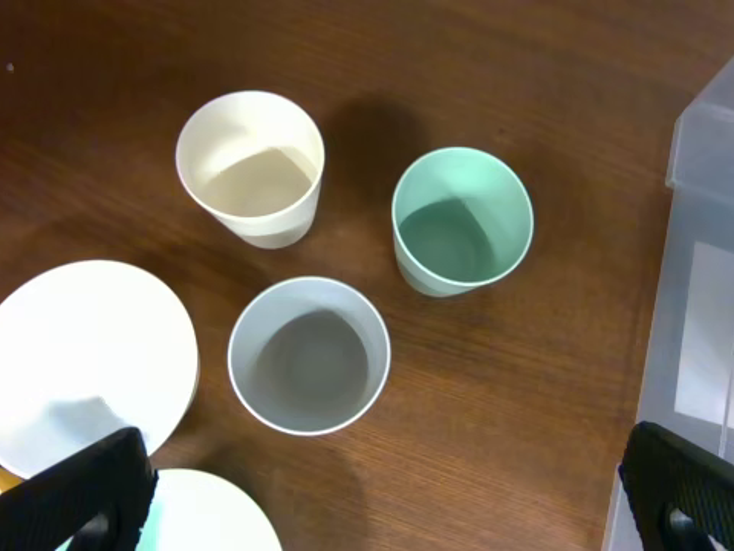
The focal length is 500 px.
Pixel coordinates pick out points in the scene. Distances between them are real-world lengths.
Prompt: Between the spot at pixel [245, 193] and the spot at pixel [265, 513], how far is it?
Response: Around 20.3 cm.

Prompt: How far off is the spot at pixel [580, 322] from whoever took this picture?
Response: Around 33.8 cm.

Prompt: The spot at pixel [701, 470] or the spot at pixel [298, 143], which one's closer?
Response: The spot at pixel [701, 470].

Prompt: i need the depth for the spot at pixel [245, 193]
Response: Around 33.8 cm.

